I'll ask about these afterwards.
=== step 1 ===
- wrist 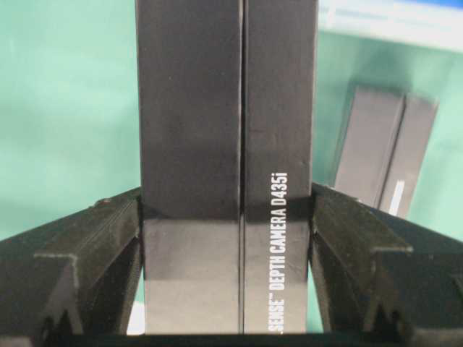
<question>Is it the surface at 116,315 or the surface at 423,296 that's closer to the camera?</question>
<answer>surface at 423,296</answer>
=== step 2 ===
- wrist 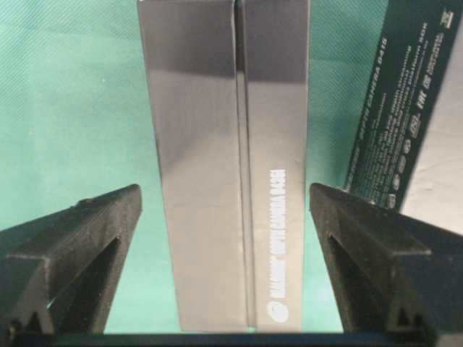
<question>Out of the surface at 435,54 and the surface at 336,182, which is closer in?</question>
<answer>surface at 435,54</answer>
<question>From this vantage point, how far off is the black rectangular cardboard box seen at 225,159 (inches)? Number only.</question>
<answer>6.5</answer>
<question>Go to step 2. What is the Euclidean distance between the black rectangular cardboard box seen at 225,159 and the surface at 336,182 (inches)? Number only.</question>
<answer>4.7</answer>
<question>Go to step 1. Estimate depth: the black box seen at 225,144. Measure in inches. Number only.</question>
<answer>5.0</answer>
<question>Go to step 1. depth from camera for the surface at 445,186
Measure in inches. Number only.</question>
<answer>15.8</answer>
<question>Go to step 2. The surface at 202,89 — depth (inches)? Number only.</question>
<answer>6.0</answer>
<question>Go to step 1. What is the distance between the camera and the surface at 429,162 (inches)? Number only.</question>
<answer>15.7</answer>
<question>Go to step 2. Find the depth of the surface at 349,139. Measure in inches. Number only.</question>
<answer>10.0</answer>
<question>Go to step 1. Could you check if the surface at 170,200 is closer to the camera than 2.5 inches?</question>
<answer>No.</answer>
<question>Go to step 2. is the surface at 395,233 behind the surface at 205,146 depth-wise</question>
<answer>No.</answer>
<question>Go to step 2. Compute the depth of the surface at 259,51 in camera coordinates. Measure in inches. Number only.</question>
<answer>5.8</answer>
